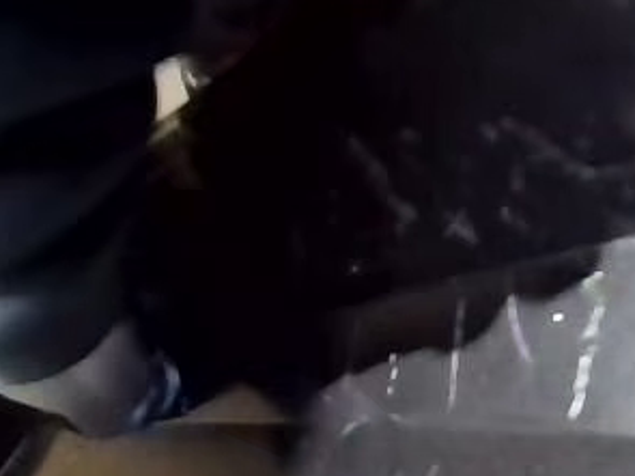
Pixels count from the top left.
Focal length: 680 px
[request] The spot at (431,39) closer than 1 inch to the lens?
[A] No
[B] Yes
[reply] [A]
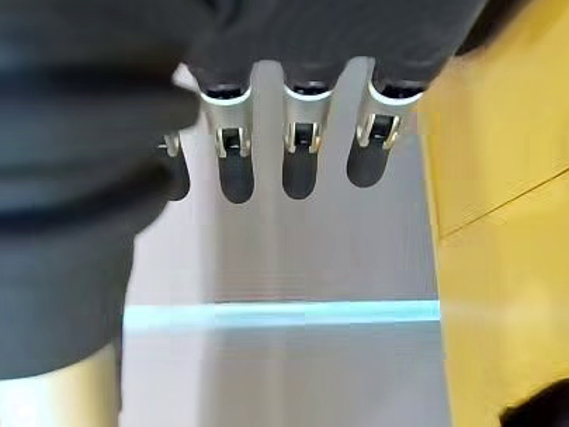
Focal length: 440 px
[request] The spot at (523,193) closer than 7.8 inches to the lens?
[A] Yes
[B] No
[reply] [B]
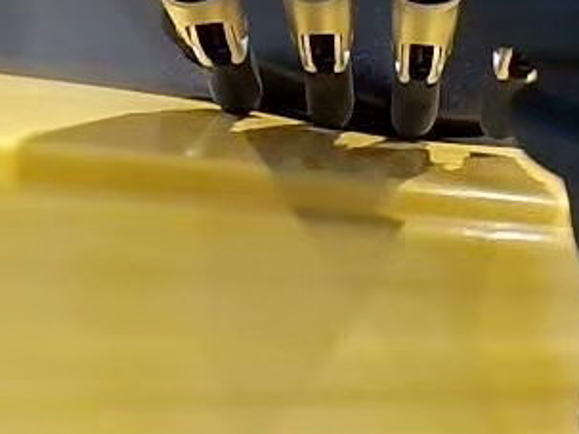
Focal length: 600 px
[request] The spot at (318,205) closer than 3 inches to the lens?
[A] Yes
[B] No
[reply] [B]
